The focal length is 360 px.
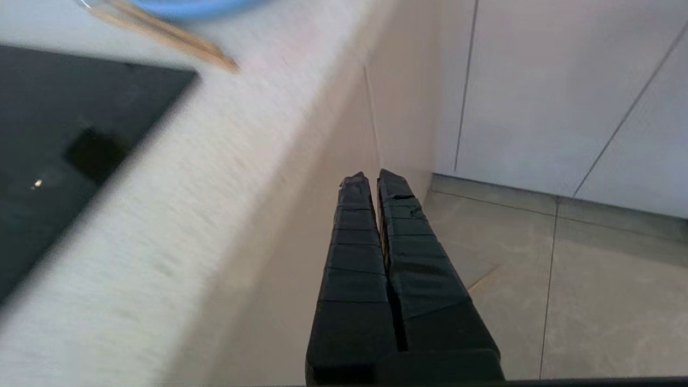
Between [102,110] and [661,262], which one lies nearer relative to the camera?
[102,110]

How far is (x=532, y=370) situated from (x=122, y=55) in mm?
948

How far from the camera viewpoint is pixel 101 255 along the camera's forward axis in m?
0.18

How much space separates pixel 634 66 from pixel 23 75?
32.55 inches

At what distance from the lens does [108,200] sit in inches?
7.86

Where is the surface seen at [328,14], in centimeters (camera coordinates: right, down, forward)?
(-1.3, -14.6, 29.2)

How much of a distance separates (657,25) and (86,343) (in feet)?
2.57

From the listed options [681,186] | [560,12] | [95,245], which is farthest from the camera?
[681,186]

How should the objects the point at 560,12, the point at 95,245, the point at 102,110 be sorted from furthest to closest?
the point at 560,12 > the point at 102,110 > the point at 95,245

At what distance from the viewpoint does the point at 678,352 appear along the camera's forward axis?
77.7cm

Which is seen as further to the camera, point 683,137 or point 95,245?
point 683,137

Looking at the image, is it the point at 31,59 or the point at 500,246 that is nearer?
the point at 31,59

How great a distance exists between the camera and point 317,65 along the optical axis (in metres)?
0.27

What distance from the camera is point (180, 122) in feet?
0.74

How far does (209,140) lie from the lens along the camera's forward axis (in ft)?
0.73

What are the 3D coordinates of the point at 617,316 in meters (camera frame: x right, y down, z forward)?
(0.634, 0.287, 0.826)

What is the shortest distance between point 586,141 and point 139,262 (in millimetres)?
865

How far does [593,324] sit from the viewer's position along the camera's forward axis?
82.7cm

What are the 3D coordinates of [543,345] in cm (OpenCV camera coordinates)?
(46.2, 35.3, 82.5)

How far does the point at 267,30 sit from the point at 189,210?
159mm

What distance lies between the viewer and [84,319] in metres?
0.17

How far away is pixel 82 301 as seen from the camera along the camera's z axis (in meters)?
0.17

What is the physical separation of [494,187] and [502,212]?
0.274 feet
